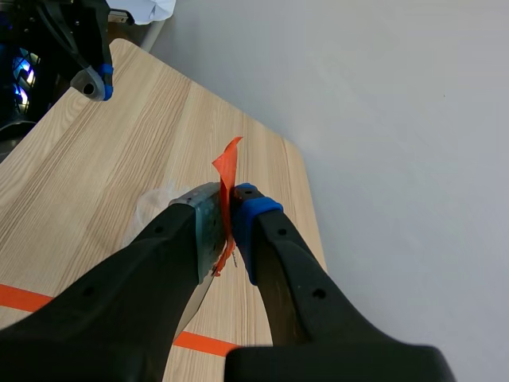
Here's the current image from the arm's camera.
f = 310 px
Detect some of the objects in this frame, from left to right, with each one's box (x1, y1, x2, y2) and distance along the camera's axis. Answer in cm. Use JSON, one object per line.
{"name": "orange tape line", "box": [0, 284, 239, 357], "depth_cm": 31.6}
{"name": "clear plastic bag", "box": [122, 183, 191, 248], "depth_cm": 50.0}

